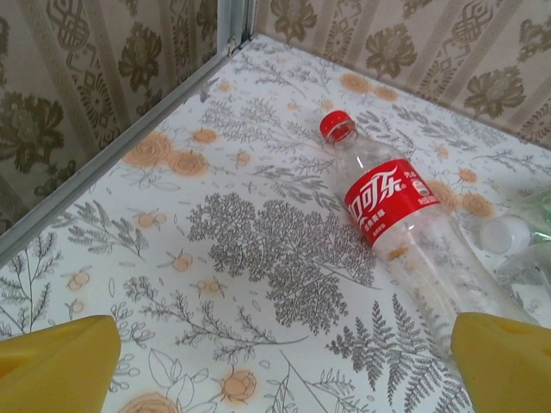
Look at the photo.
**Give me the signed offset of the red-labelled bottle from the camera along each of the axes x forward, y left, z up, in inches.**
(9.5, -3.2, 0.1)

